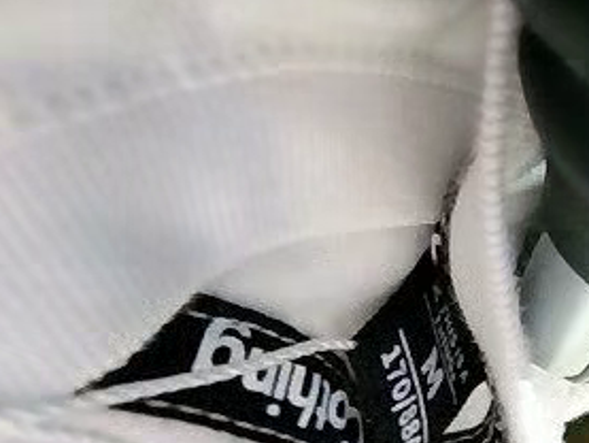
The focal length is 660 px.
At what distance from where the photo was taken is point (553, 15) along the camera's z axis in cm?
7.1

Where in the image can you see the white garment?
[39,209]

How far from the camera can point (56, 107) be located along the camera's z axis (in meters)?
0.088

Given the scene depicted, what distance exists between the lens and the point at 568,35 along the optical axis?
0.231 feet

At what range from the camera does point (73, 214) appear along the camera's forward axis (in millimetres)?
93

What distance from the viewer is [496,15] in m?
0.085

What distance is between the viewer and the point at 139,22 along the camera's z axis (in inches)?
3.45
